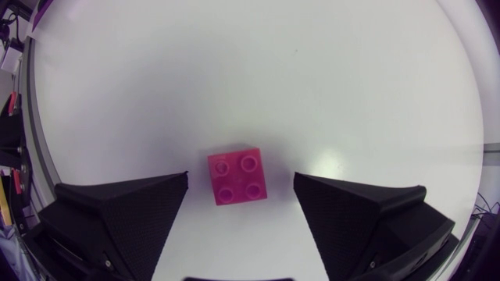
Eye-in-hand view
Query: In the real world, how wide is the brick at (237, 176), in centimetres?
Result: Roughly 3.2 cm.
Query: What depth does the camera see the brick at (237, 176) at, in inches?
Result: 4.2 in, roughly.
